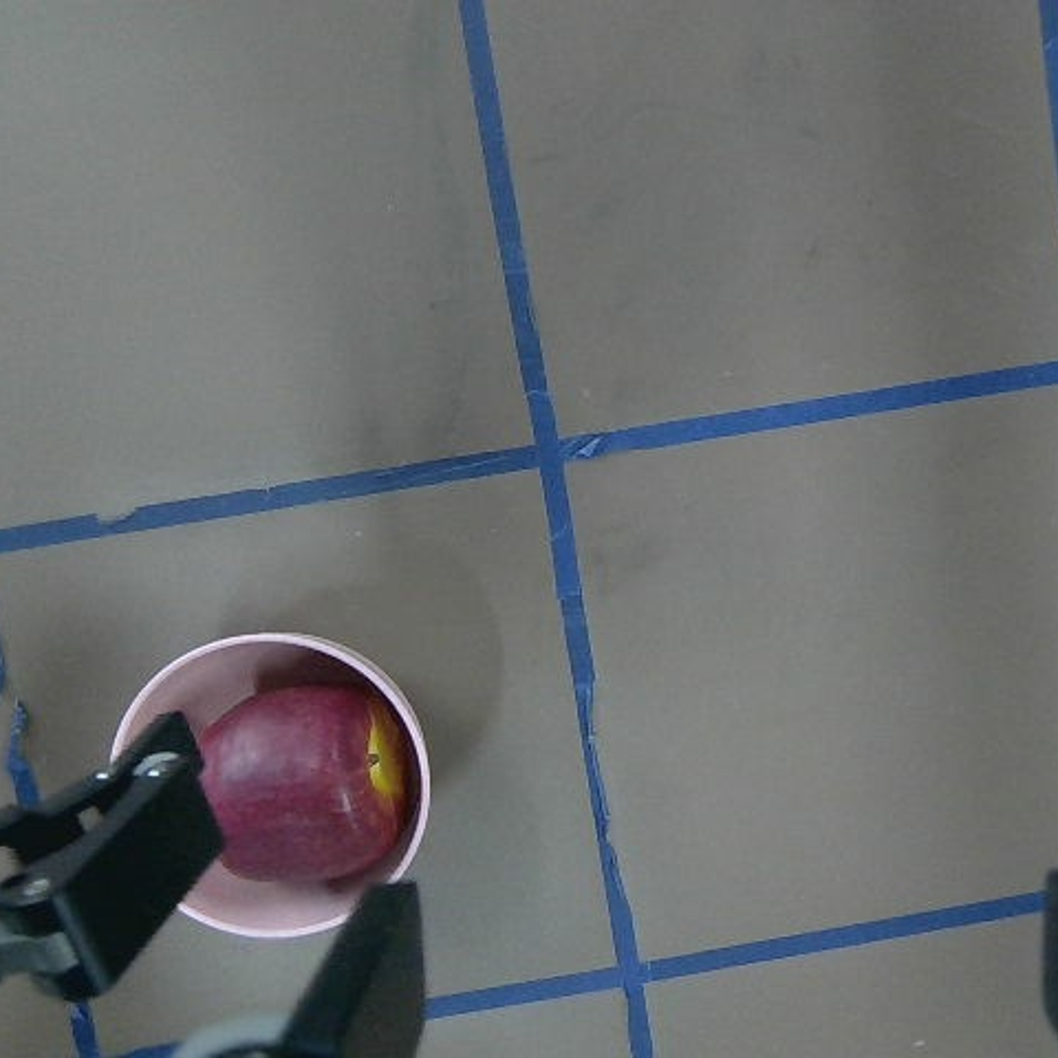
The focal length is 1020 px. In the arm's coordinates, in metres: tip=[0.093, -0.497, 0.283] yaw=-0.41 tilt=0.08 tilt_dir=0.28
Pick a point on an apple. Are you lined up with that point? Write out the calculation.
Apple: at (305, 761)
Where the gripper would land: (644, 632)
Gap right in the image ≈ -0.128 m
Gap up in the image ≈ -0.034 m
Image right, in the arm's axes = (cos(yaw), sin(yaw)) = (cos(-0.41), sin(-0.41)) = (0.917, -0.399)
Image up, in the arm's axes = (-sin(yaw), cos(yaw)) = (0.399, 0.917)
Move = gap right × image right + gap up × image up = -0.128 × (0.917, -0.399) + (-0.034) × (0.399, 0.917) = (-0.131, 0.020) m
New position = tip + move = (0.093, -0.497) + (-0.131, 0.020) = (-0.038, -0.477) m
Distance to move = √((-0.131)² + 0.020²) = 0.133 m
Lined up (within 0.02 m)? 0.133 ≥ 0.02, so no
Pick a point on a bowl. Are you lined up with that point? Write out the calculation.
Bowl: at (208, 682)
Where the gripper would land: (644, 632)
Gap right in the image ≈ -0.177 m
Gap up in the image ≈ -0.010 m
Image right, in the arm's axes = (cos(yaw), sin(yaw)) = (cos(-0.41), sin(-0.41)) = (0.917, -0.399)
Image up, in the arm's axes = (-sin(yaw), cos(yaw)) = (0.399, 0.917)
Move = gap right × image right + gap up × image up = -0.177 × (0.917, -0.399) + (-0.010) × (0.399, 0.917) = (-0.166, 0.061) m
New position = tip + move = (0.093, -0.497) + (-0.166, 0.061) = (-0.073, -0.436) m
Distance to move = √((-0.166)² + 0.061²) = 0.177 m
Lined up (within 0.02 m)? 0.177 ≥ 0.02, so no
